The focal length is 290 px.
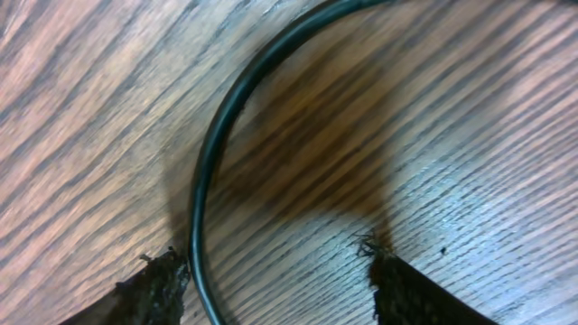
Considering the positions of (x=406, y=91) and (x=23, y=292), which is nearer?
(x=406, y=91)

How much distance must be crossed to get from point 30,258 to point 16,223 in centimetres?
1.5

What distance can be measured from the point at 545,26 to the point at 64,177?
0.14 m

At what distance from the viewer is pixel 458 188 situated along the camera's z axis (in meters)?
0.08

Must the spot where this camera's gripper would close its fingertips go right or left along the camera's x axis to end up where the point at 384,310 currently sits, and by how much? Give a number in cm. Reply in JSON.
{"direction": "right", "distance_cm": 3.1}

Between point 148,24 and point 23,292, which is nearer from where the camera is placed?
point 148,24

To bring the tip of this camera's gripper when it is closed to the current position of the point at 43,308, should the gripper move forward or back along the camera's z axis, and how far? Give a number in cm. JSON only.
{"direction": "forward", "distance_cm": 2.3}

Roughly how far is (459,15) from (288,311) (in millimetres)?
104

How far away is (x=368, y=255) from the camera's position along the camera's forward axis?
3.70 inches

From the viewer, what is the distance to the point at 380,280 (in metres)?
0.10

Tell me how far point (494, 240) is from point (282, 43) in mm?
85

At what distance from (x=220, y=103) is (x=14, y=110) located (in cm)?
6.5

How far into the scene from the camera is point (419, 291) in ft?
0.23

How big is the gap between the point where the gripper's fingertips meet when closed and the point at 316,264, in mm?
11

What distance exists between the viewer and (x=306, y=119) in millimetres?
81

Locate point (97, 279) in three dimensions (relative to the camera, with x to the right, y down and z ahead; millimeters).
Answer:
(-71, 45, 109)

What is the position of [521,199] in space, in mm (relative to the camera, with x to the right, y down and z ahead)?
(67, 11, 83)

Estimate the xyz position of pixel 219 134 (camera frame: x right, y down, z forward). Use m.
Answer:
(-0.019, -0.008, 0.084)

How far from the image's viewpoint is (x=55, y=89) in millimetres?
85

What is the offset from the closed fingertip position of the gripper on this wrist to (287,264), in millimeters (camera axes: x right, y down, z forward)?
(1, 0, 4)

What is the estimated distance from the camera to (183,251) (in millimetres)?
101

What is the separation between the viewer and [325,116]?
80 millimetres

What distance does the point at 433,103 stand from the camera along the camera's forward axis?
0.249ft

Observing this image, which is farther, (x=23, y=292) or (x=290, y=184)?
(x=23, y=292)

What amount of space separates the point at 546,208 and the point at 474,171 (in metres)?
0.02
